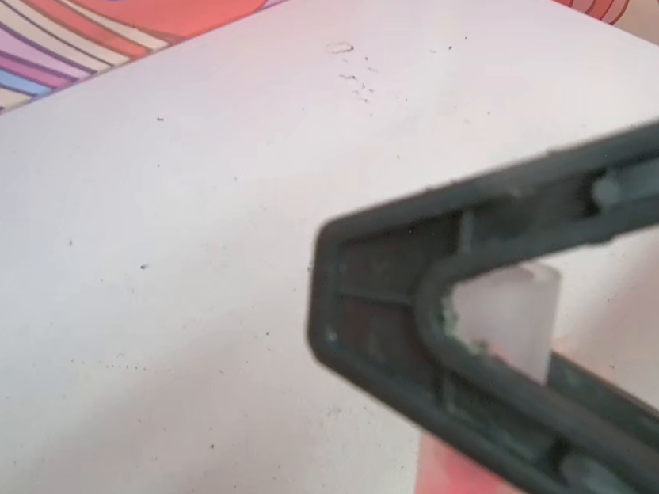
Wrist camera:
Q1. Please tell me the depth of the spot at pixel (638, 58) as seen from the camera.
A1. 52.2cm

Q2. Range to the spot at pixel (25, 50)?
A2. 53.9cm

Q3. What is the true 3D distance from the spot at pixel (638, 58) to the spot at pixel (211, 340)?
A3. 49.8cm

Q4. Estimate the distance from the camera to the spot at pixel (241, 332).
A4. 34.2cm

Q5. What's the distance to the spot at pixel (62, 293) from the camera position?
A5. 38.0cm

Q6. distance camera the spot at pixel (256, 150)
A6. 46.5cm

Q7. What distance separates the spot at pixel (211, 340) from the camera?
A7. 34.1cm

